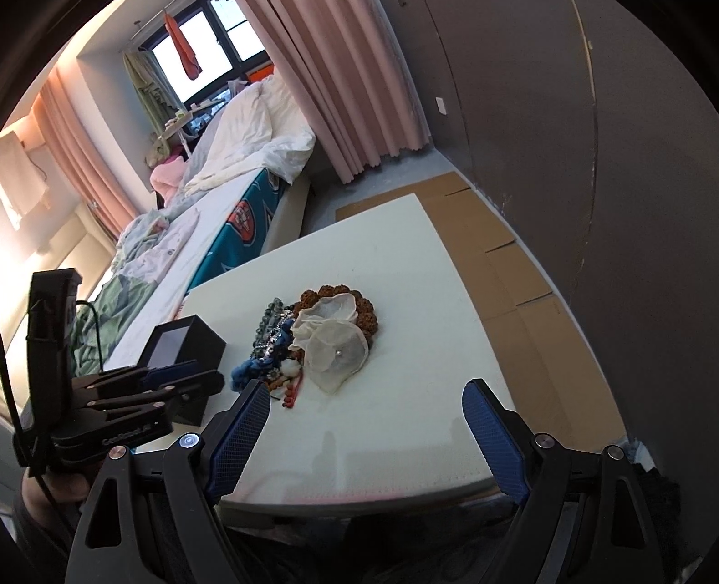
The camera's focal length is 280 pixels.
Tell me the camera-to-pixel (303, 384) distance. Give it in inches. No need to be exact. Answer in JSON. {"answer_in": 9}
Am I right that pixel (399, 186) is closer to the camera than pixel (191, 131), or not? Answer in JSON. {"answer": true}
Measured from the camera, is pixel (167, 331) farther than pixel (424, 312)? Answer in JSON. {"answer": true}
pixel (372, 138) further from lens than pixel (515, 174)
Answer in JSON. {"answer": true}
